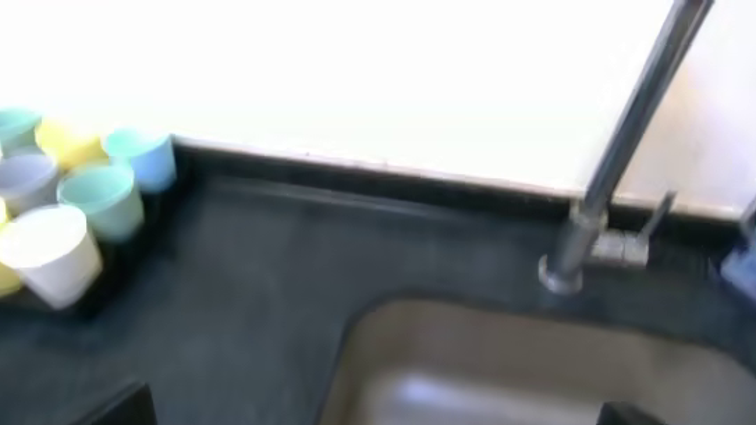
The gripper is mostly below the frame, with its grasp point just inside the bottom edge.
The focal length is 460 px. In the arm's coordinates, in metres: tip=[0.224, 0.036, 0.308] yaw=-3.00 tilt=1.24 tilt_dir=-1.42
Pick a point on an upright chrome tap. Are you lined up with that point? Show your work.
Upright chrome tap: pixel (627, 153)
Going straight down, the gripper lands: below the picture
Error right in the picture ≈ 0.220 m
Error up in the picture ≈ 0.307 m
Picture right, in the arm's axes = (cos(yaw), sin(yaw)) = (cos(-3.00), sin(-3.00)) = (-0.990, -0.141)
Picture up, in the arm's axes = (-sin(yaw), cos(yaw)) = (0.141, -0.990)
Move = error right * picture right + error up * picture up = 0.220 * (-0.990, -0.141) + 0.307 * (0.141, -0.990) = (-0.175, -0.335) m
Target = tip + move = (0.224, 0.036) + (-0.175, -0.335) = (0.049, -0.299) m
Length of the move = sqrt((-0.175)^2 + (-0.335)^2) = 0.378 m
Lined up (within 0.02 m)? 0.378 >= 0.02, so no
